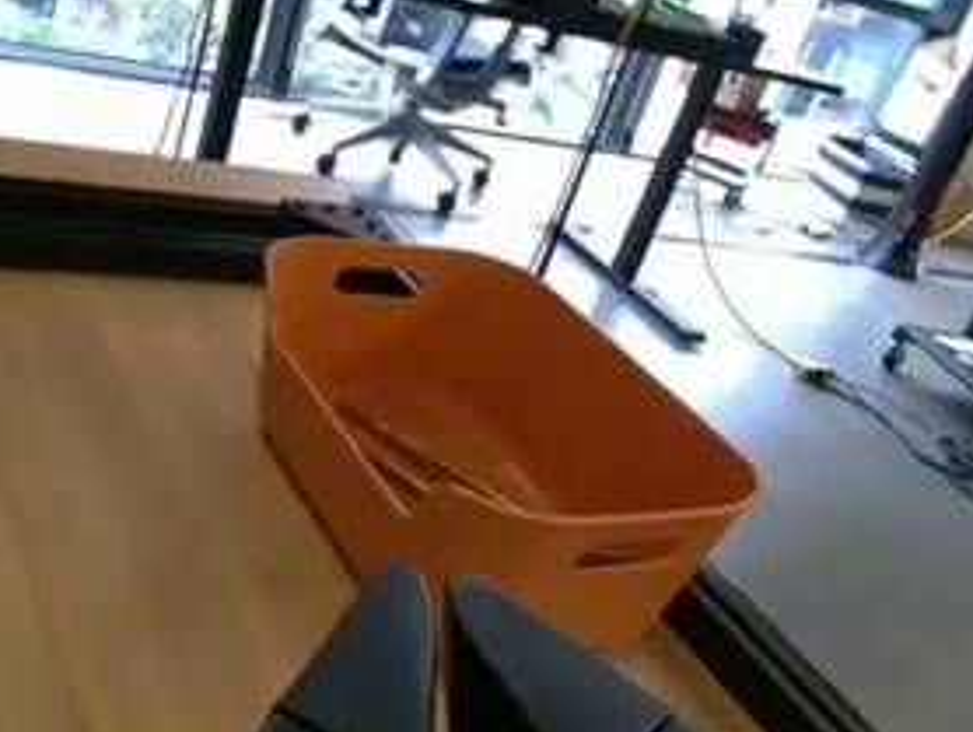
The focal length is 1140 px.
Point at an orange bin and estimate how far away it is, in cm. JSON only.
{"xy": [491, 453], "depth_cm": 54.4}
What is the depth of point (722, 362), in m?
3.192
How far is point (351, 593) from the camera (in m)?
0.431
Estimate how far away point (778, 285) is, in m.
3.875
